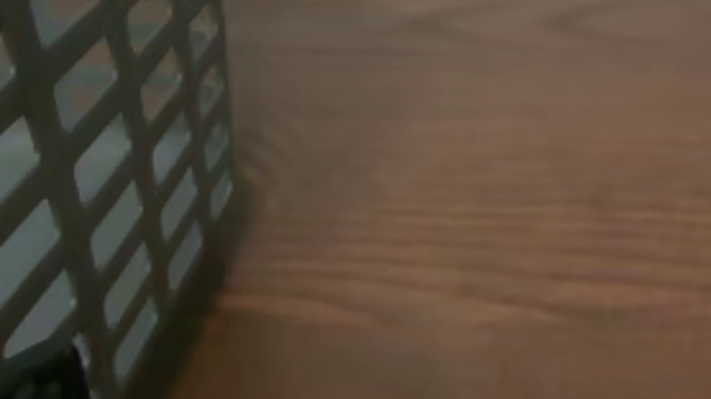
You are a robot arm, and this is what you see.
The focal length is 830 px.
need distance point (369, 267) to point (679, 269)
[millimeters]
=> Roughly 127mm
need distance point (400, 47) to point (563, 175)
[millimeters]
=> Roughly 153mm
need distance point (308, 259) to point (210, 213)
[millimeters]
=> Roughly 52mm
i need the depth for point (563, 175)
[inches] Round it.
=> Roughly 15in
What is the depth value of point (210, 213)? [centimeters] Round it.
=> Roughly 33cm
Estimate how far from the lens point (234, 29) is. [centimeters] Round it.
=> Roughly 53cm
